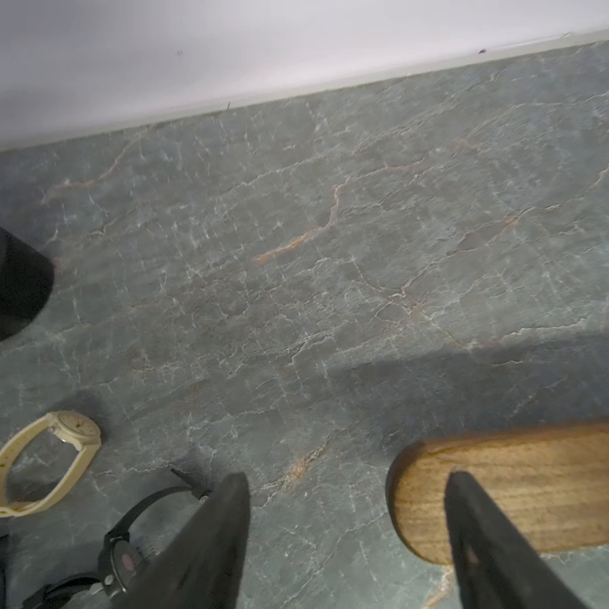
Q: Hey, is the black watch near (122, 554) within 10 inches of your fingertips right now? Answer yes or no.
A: Yes
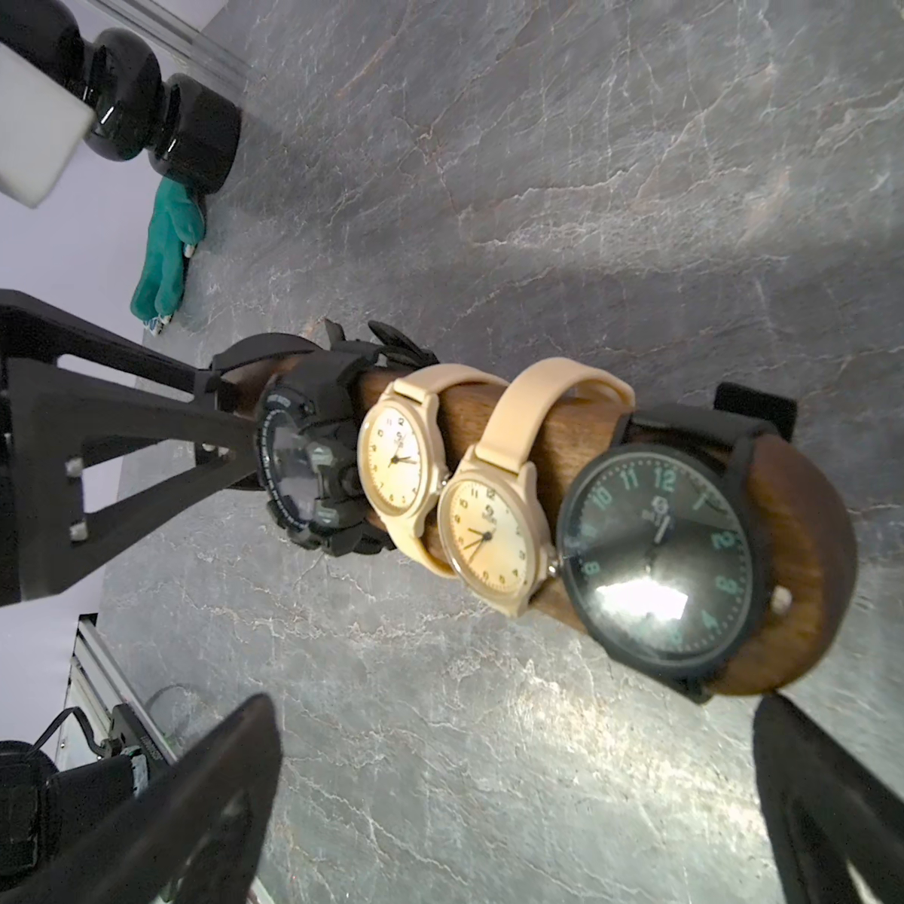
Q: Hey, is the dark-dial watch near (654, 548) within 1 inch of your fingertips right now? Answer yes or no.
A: No
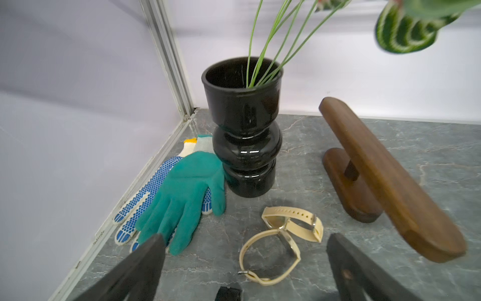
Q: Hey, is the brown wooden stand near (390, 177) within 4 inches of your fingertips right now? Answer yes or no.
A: No
